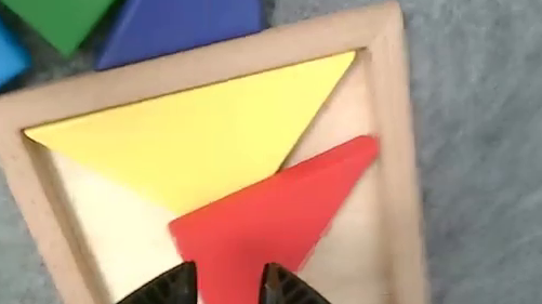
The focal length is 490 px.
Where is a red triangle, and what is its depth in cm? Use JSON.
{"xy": [273, 221], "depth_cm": 16.4}
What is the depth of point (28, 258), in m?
0.169
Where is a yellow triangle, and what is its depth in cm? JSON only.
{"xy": [186, 148], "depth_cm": 15.6}
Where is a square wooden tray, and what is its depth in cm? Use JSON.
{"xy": [84, 223], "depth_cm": 16.7}
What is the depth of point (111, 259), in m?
0.171
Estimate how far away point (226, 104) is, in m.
0.151
